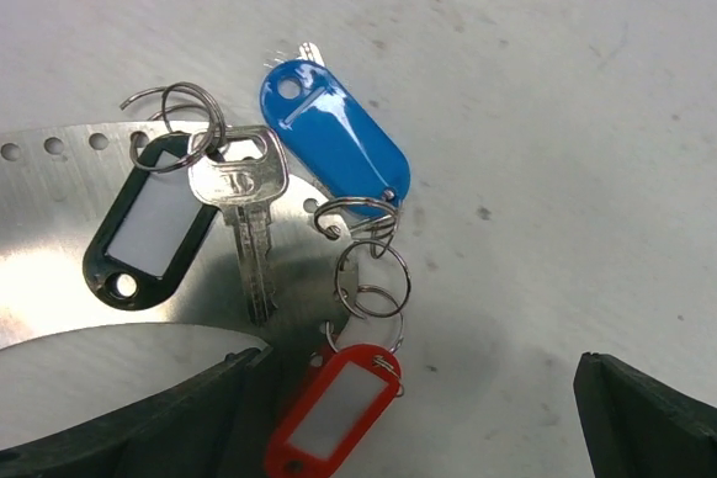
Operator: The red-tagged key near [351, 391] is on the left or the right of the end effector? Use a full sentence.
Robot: Relative to my fingers, the red-tagged key near [351, 391] is on my left.
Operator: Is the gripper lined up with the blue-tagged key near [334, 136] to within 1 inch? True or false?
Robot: false
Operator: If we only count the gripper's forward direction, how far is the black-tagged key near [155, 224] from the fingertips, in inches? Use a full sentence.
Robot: The approach-axis offset between the TCP and the black-tagged key near [155, 224] is 0.9 inches.
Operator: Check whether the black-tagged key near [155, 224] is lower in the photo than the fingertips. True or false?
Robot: False.
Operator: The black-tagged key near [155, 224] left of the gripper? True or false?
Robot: true
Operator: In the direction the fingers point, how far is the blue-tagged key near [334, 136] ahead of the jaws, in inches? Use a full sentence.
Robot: Only counting the approach direction, the blue-tagged key near [334, 136] is forward of the fingertip plane by 1.7 inches.
